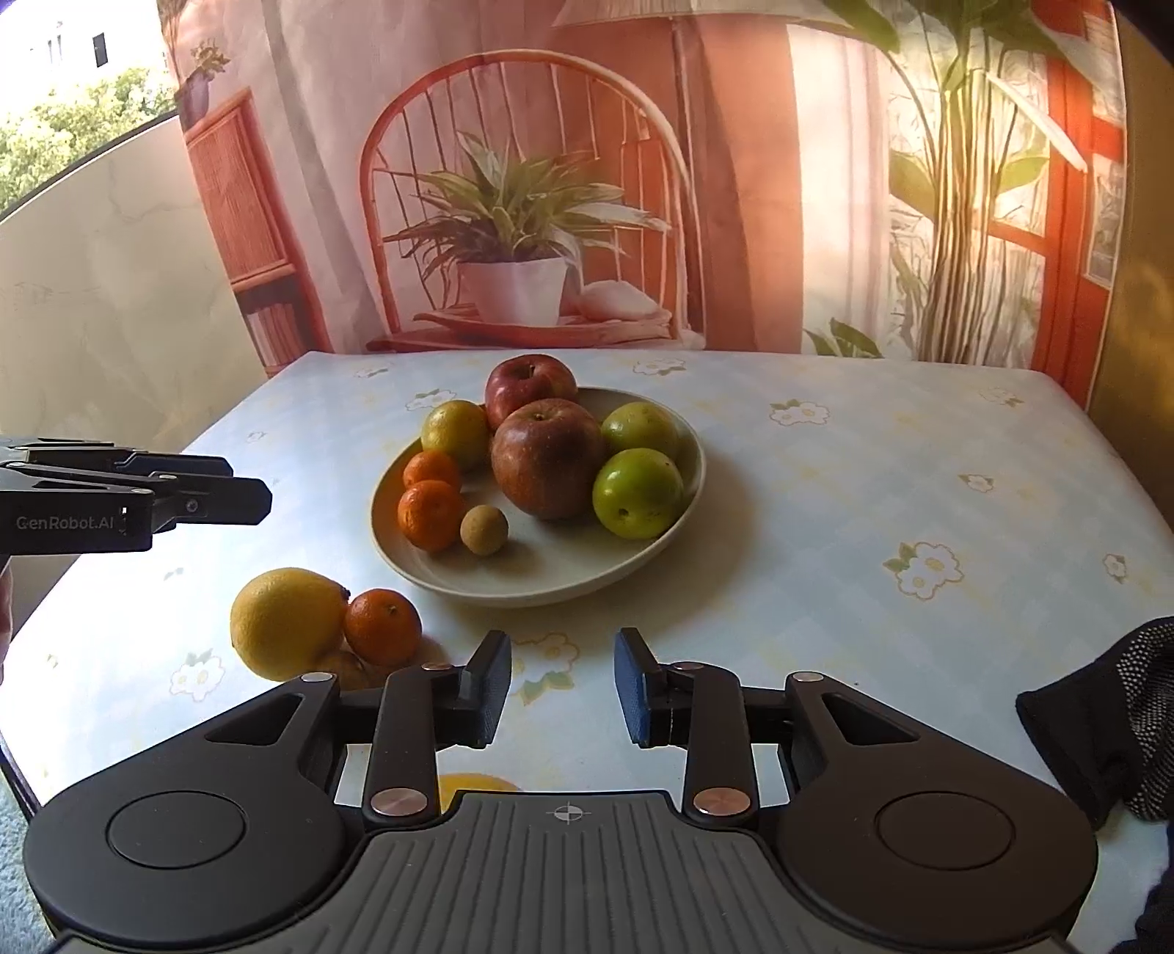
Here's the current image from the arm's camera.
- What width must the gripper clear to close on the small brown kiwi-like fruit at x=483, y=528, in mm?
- Around 25 mm across.
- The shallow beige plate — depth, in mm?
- Its depth is about 282 mm.
